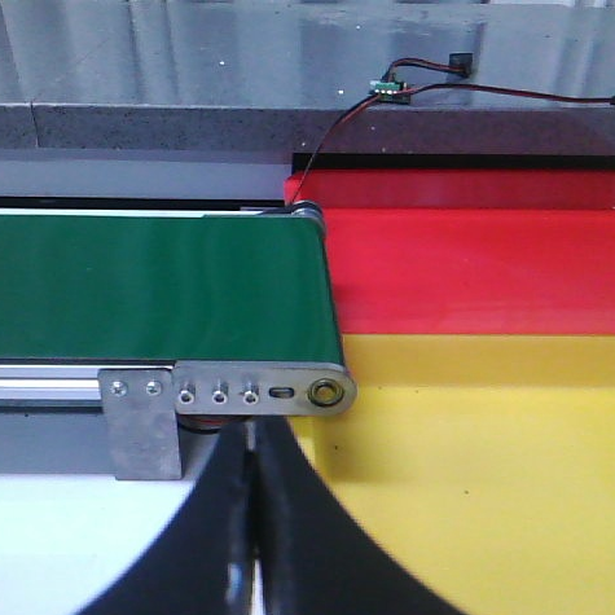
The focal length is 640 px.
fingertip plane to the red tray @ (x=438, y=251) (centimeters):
40
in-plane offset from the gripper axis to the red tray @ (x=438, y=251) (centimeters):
right 15 and down 8
